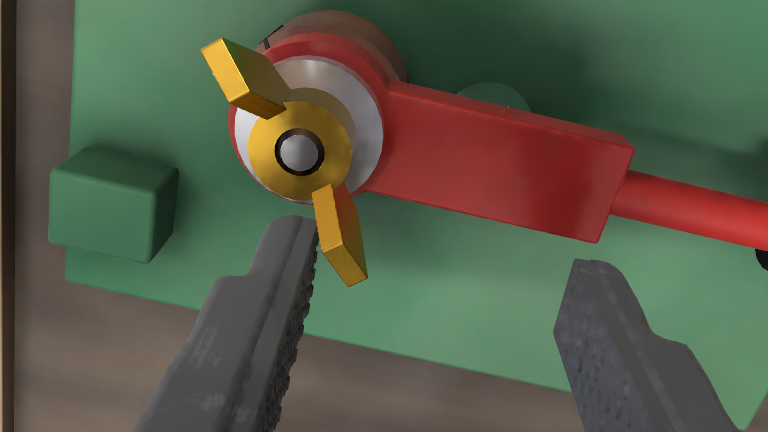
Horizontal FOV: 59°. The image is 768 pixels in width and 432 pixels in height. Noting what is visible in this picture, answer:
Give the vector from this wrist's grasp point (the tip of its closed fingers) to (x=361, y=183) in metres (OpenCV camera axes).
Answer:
(-0.018, -0.021, 0.007)

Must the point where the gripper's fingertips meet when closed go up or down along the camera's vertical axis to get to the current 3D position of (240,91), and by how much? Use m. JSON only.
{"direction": "up", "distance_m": 0.036}

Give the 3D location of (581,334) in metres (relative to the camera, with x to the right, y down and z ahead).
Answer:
(0.039, 0.024, 0.136)

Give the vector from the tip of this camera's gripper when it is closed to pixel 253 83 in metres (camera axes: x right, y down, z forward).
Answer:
(-0.037, -0.038, -0.024)

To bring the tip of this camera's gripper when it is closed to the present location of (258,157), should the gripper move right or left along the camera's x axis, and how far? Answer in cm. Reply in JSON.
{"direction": "left", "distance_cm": 3.9}

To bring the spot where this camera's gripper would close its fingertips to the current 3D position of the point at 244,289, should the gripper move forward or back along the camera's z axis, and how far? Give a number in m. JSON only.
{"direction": "back", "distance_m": 0.037}

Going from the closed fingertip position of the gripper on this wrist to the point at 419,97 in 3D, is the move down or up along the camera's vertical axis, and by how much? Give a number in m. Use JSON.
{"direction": "up", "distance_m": 0.041}

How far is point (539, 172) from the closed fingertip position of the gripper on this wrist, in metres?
0.036

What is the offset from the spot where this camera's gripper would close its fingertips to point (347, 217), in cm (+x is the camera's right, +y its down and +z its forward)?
(-2.0, -1.3, -0.6)

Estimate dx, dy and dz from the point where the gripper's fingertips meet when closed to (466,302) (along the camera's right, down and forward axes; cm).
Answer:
(1.5, 1.5, 7.0)

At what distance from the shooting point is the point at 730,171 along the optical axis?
19.9cm

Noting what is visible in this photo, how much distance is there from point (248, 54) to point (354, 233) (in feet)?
0.140

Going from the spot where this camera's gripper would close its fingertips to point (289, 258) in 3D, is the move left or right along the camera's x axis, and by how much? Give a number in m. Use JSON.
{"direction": "left", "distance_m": 0.030}

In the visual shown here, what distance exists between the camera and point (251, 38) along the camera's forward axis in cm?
19.0

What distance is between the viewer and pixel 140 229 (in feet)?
0.628

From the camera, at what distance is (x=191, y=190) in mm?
210

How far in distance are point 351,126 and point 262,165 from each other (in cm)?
2.1

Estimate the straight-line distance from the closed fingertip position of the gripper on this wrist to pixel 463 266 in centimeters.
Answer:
6.6

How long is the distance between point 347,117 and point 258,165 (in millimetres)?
22

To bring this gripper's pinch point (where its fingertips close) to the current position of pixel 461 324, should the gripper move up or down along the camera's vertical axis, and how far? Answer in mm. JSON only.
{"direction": "down", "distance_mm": 22}
